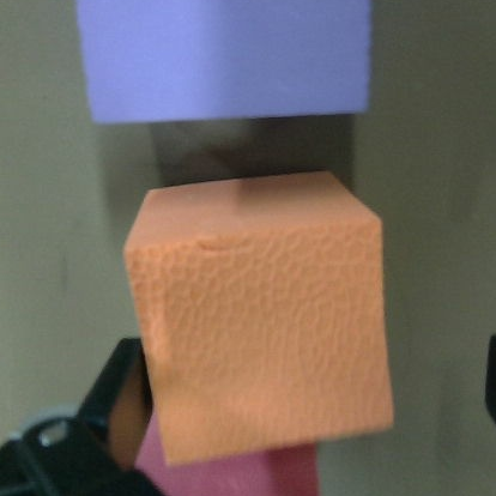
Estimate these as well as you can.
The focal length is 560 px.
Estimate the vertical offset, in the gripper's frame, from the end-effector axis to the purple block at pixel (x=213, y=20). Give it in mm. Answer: Move 85 millimetres up.
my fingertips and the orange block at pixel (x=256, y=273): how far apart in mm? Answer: Approximately 41 millimetres.
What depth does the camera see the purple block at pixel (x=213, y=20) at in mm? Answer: Its depth is about 116 millimetres.
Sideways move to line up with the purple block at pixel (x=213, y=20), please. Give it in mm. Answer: 24 millimetres left to line up with the purple block at pixel (x=213, y=20).
